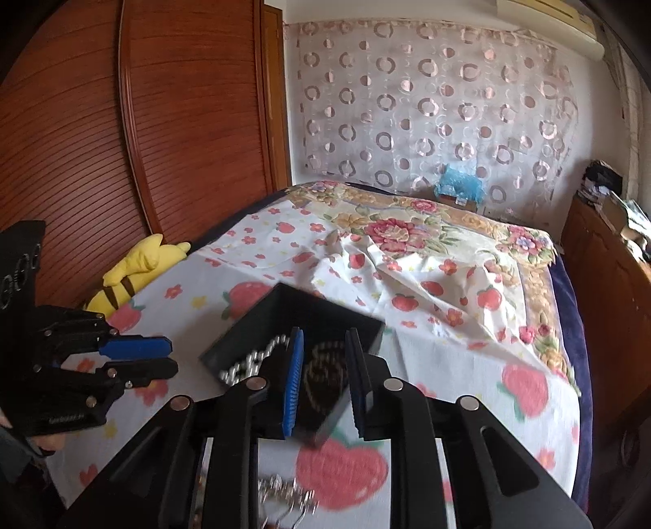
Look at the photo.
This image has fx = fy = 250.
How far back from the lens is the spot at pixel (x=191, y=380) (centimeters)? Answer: 23.5 cm
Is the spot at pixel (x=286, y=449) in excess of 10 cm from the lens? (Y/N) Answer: Y
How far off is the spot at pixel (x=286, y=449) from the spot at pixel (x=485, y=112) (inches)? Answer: 79.4 in
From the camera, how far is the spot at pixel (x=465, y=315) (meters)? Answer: 0.581 m
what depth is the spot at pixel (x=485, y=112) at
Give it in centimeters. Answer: 120.8 cm
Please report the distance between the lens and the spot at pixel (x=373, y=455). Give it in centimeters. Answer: 17.5 cm
